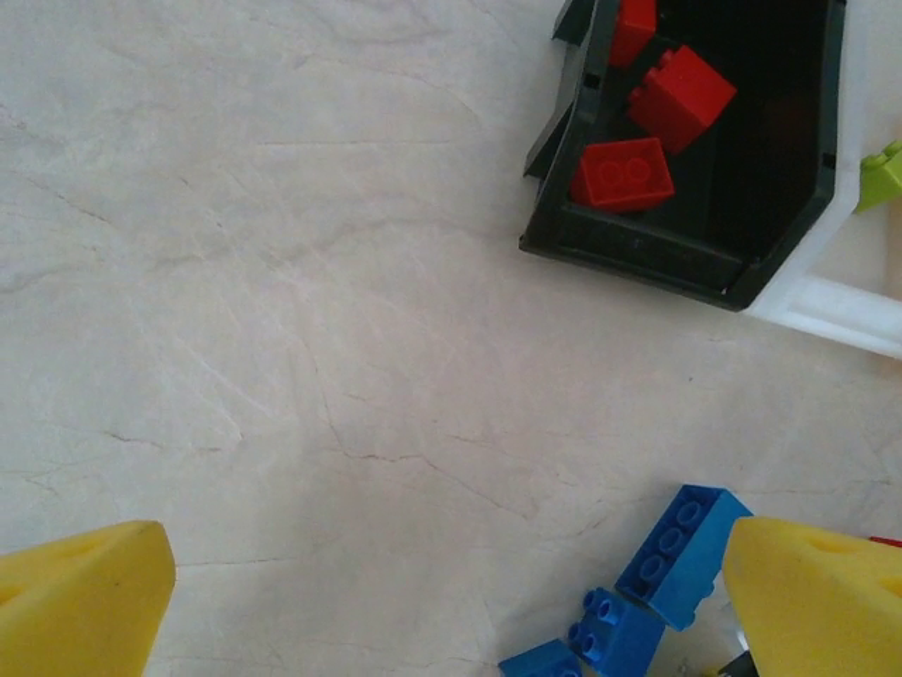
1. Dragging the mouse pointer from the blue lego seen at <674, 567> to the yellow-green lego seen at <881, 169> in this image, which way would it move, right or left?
right
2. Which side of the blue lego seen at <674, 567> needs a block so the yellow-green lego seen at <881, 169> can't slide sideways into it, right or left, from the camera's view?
right
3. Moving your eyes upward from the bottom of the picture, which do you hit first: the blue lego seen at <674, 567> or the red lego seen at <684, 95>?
the blue lego
